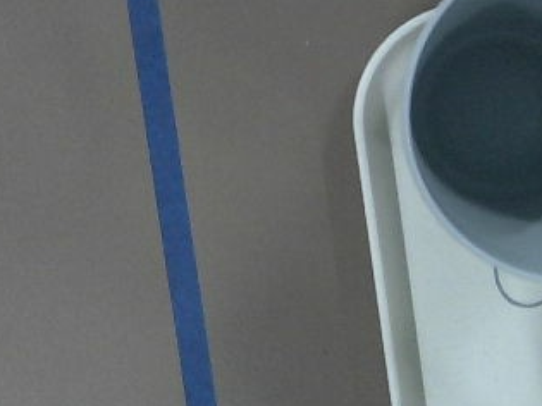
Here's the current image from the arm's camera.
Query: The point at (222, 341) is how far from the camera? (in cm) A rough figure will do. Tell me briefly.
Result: I'd say 27 cm.
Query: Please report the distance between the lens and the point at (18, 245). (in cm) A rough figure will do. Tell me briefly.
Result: It's about 27 cm away.
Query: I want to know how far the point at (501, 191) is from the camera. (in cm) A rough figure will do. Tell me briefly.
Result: Around 25 cm.
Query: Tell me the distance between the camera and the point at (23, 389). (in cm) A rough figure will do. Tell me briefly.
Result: Around 27 cm.
